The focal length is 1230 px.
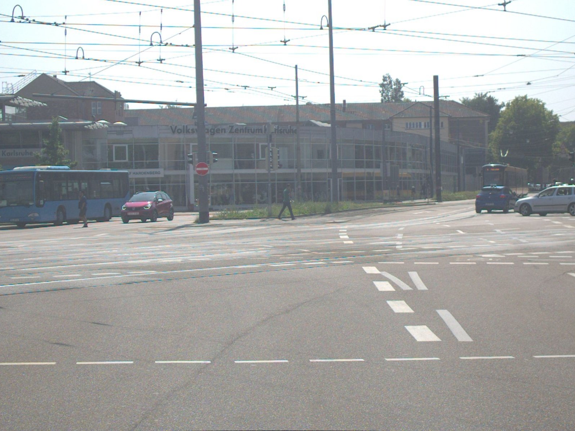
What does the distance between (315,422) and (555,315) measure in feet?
25.4

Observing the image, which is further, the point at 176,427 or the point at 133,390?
the point at 133,390

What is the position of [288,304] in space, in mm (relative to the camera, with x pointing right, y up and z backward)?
(16, -1196, -16570)

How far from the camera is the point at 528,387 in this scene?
9.86 meters

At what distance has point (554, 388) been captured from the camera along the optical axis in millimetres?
9801

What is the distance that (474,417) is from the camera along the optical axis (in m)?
8.54

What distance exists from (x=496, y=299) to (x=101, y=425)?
33.4 ft

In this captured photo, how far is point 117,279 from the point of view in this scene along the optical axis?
20568 millimetres

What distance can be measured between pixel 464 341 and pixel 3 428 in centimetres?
613

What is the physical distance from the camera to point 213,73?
5548 cm

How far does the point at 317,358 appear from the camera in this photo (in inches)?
455

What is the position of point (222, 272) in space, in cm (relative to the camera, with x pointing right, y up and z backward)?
(-116, -100, -2193)

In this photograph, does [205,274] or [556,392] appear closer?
[556,392]

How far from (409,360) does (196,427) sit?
376cm

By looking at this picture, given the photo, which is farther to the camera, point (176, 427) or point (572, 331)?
point (572, 331)

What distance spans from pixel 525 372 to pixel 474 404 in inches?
71.1

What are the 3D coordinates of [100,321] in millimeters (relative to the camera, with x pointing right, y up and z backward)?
(-2214, -1244, -14533)

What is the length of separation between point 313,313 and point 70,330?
133 inches

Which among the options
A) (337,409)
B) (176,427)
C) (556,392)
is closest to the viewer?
(176,427)

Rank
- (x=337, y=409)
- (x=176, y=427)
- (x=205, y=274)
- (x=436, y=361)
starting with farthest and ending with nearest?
(x=205, y=274), (x=436, y=361), (x=337, y=409), (x=176, y=427)

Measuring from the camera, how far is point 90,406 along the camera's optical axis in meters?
8.85

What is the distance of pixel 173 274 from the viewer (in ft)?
70.2

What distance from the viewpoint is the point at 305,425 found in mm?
8119
